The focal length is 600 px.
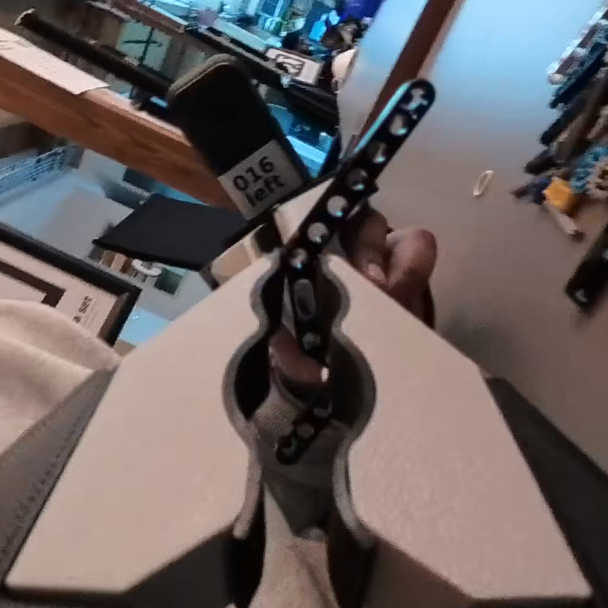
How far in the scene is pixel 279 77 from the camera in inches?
68.07

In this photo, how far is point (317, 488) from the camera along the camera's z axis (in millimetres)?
361

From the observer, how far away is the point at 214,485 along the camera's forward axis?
75mm

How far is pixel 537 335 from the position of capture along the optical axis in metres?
0.232

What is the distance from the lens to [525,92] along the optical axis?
1.198 ft

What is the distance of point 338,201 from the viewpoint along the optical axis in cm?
14.7

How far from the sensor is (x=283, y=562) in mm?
285
